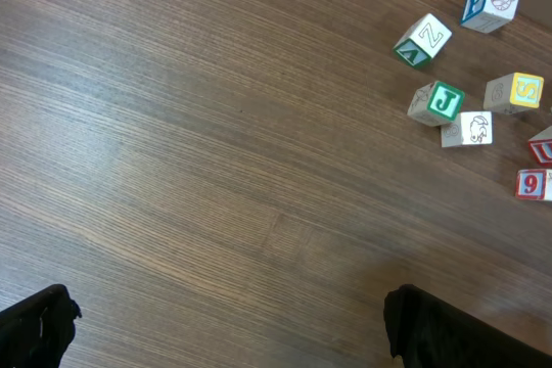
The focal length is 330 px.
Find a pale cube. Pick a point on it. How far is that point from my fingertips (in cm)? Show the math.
Where the fingertips would meet: at (231, 302), depth ~ 9.5 cm
Pale cube: at (428, 35), depth ~ 30.5 cm
Ahead = object depth - fingertip depth = 30.5 - 9.5 = 21.0 cm
Right of the fingertips ~ 18.1 cm
Down from the fingertips ~ -17.2 cm
Total distance = sqrt(ahead**2 + right**2 + down**2) = sqrt(21.0**2 + 18.1**2 + (-17.2)**2) = 32.6 cm
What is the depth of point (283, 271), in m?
0.33
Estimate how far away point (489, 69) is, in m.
0.34
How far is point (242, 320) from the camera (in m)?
0.32
